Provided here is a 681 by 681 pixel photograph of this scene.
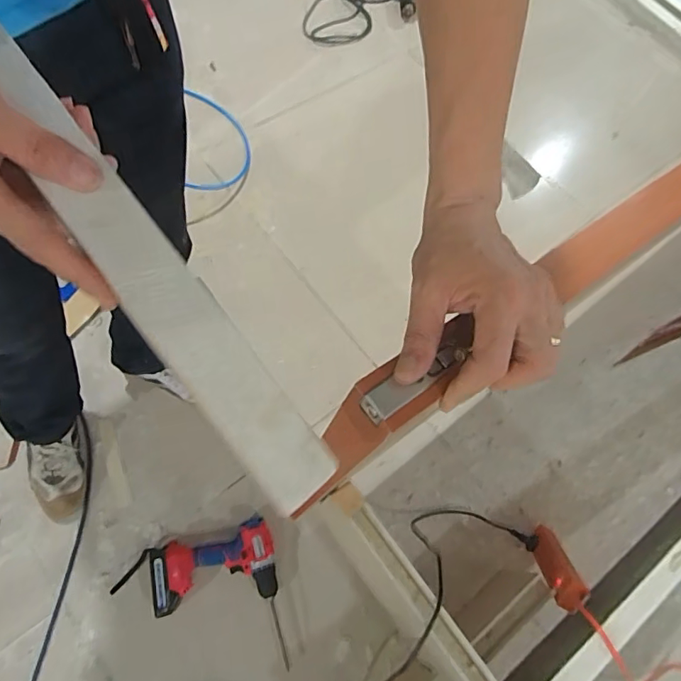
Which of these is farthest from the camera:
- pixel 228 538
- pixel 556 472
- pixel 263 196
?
pixel 263 196

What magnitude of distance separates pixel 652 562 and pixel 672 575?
33mm

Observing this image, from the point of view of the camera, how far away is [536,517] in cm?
108.7

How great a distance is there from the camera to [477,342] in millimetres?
310

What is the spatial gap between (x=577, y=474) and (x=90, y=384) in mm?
1140

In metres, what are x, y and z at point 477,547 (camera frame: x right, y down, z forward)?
(0.284, 0.435, 1.035)

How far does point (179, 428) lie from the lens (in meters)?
1.09

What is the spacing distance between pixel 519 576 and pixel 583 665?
0.24 metres

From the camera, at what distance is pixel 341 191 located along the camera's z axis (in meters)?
1.51

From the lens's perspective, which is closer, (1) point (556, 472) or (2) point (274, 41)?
(1) point (556, 472)

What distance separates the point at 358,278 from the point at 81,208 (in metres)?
1.11

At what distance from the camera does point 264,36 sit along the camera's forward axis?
5.385 feet

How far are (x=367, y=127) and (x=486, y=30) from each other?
1408mm

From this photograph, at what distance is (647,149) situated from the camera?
5.648 ft

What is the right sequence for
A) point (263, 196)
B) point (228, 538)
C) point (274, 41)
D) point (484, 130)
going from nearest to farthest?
point (484, 130) → point (228, 538) → point (263, 196) → point (274, 41)

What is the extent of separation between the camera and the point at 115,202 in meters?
0.28

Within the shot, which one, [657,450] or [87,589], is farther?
[657,450]

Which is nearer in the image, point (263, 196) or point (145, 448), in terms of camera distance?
point (145, 448)

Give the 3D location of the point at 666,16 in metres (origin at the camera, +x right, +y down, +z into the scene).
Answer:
(1.261, -1.255, 2.003)

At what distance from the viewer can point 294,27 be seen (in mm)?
1698

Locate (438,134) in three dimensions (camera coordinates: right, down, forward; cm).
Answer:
(6.7, -14.2, 34.8)

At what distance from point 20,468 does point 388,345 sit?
34.29 inches

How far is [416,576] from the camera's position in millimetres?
769
